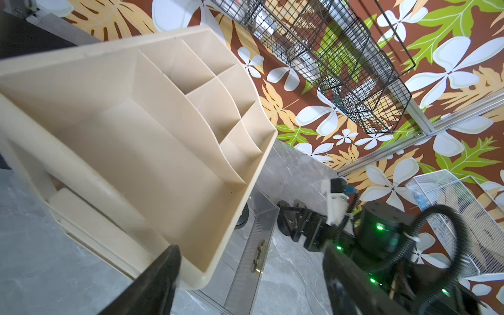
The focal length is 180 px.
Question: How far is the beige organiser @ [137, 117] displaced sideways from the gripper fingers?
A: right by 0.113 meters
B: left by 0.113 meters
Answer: B

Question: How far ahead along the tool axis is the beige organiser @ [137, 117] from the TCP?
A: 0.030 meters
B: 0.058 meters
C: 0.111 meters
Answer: C

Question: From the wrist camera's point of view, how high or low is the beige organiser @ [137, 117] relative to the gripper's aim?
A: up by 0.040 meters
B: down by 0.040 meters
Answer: A

